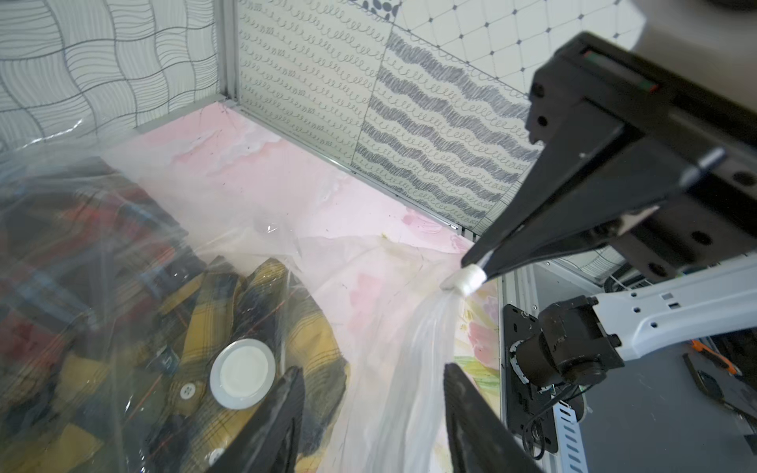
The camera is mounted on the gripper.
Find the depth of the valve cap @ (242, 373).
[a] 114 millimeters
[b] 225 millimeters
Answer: [b]
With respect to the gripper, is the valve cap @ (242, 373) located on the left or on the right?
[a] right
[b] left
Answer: [b]
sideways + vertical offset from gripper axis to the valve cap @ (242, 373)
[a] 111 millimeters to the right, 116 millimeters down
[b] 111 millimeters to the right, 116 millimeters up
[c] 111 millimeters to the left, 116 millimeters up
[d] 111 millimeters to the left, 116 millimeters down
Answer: [d]
